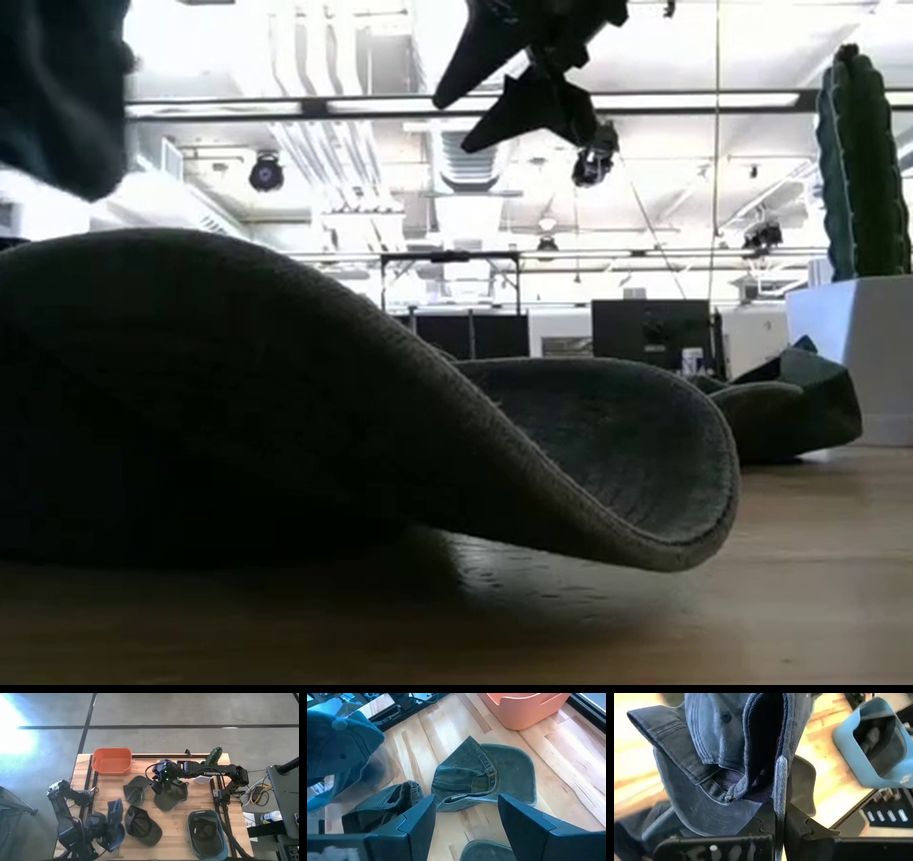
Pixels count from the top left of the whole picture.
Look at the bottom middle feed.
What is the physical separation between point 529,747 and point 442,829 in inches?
10.96

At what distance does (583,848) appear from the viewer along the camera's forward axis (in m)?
0.046

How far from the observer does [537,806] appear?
305 millimetres

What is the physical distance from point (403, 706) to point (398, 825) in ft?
1.649

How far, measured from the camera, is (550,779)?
318mm

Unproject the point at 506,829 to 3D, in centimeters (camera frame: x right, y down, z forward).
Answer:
(3.2, 3.3, 9.5)

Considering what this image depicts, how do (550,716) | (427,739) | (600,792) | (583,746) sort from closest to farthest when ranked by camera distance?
(600,792) → (583,746) → (550,716) → (427,739)

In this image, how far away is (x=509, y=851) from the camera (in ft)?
0.819

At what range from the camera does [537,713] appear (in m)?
0.322

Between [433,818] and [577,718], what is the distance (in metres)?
0.429

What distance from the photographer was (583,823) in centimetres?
27.5

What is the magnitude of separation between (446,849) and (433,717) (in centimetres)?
37.7

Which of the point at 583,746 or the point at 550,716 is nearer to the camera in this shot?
the point at 583,746

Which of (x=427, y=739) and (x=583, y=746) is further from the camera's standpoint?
(x=427, y=739)

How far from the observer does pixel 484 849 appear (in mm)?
272

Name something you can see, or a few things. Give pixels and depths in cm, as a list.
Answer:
- orange bin (526,707): 29.0 cm

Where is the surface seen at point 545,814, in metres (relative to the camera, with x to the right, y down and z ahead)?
(0.044, 0.019, 0.073)

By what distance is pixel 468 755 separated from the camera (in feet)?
1.211
